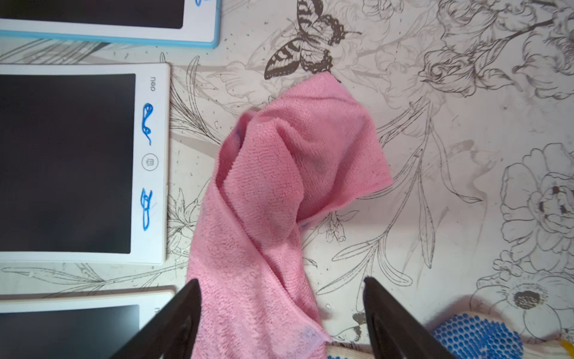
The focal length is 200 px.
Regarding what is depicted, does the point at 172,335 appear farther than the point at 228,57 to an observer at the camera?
No

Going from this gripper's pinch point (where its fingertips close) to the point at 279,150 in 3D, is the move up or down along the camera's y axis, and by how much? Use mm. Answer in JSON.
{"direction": "up", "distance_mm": 67}

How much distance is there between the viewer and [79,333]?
165 millimetres

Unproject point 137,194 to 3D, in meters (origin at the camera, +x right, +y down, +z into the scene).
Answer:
(-0.121, 0.014, 0.169)

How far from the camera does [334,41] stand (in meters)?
0.178

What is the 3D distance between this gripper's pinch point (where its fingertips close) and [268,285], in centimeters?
6.6

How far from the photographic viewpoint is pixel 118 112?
6.73 inches

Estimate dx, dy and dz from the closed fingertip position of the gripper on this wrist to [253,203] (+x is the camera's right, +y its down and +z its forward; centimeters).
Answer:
(-2.0, -3.3, 4.3)

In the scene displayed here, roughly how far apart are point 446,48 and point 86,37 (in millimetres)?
317

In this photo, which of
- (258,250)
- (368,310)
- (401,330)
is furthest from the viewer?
(258,250)

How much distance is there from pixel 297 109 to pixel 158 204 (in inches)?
5.37

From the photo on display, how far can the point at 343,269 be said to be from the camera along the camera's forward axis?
17.2 cm

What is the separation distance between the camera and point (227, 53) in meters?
0.176

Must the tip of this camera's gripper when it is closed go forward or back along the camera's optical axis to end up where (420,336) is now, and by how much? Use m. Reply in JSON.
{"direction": "back", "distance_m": 0.033}

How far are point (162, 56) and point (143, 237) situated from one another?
145mm

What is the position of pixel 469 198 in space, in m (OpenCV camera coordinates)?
(0.163, 0.018, 0.176)

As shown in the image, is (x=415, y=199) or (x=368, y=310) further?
(x=415, y=199)

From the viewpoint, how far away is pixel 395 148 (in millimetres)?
176

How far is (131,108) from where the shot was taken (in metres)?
0.171

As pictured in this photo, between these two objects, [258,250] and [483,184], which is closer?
[258,250]

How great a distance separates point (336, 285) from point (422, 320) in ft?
0.258

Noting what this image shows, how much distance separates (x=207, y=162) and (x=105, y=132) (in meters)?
0.088

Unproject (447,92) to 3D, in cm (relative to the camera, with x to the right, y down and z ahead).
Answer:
(14.8, -7.0, 17.9)

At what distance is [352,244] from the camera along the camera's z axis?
0.173 m

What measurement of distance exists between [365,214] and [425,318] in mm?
96

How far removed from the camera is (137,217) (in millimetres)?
169

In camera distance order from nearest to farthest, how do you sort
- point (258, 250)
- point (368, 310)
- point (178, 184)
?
point (368, 310) → point (258, 250) → point (178, 184)
